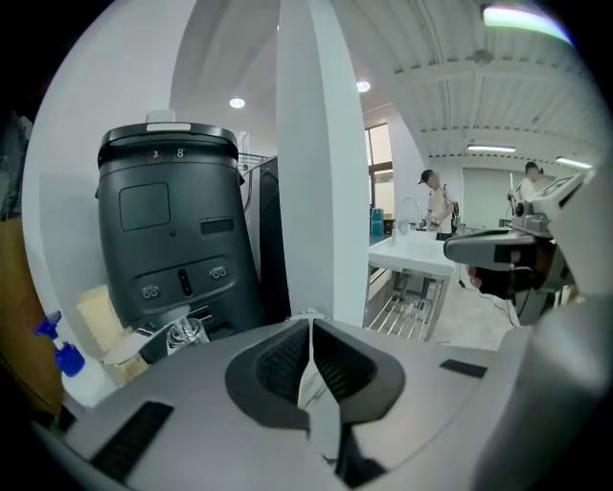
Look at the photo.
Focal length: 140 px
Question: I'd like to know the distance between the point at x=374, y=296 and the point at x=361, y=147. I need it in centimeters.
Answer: 116.3 centimeters

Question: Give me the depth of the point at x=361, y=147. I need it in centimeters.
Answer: 38.9 centimeters

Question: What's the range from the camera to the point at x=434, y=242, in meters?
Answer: 0.973 meters

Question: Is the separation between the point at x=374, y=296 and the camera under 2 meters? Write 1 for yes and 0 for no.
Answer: 1

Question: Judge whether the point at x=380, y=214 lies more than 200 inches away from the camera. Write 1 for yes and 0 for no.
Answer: 0

